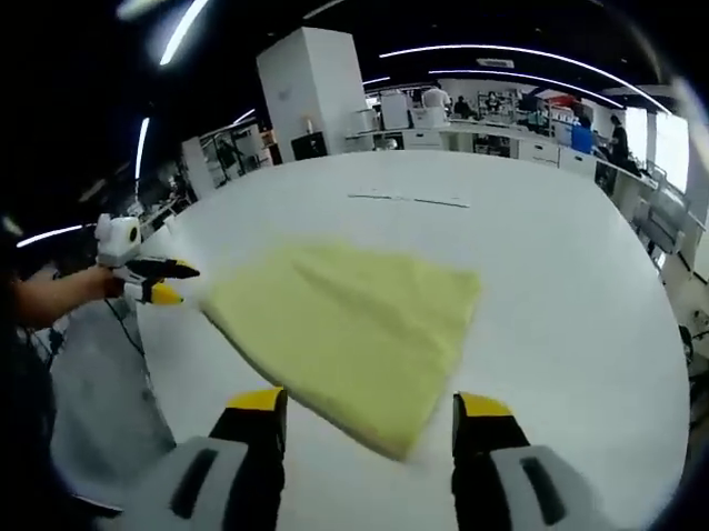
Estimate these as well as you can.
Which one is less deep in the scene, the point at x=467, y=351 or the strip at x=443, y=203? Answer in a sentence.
The closer one is the point at x=467, y=351.

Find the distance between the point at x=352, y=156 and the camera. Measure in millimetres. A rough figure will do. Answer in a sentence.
I'd estimate 1104 millimeters.

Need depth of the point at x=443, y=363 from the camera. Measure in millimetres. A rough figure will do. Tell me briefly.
Estimated at 182 millimeters.

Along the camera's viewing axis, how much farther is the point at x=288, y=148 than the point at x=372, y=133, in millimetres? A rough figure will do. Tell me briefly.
Estimated 544 millimeters.

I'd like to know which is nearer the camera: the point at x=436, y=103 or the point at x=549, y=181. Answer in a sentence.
Pretty sure it's the point at x=549, y=181.

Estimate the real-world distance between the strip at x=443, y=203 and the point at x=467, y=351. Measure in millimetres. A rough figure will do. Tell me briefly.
Somewhere around 343 millimeters.

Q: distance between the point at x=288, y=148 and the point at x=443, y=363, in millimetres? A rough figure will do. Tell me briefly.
approx 3310 millimeters

